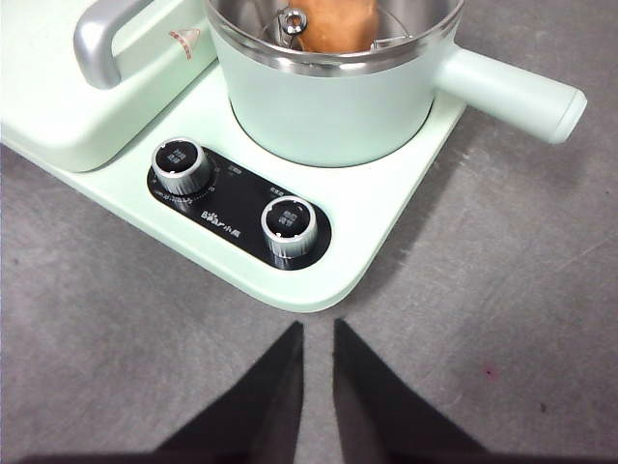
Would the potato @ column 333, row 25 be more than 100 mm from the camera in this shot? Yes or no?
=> Yes
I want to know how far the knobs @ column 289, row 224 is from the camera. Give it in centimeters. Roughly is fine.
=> 26 cm
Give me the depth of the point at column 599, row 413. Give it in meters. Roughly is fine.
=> 0.27 m
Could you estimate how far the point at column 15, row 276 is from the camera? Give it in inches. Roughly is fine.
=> 13 in
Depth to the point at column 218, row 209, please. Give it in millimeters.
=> 284 mm
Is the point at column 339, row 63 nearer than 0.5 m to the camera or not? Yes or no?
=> Yes
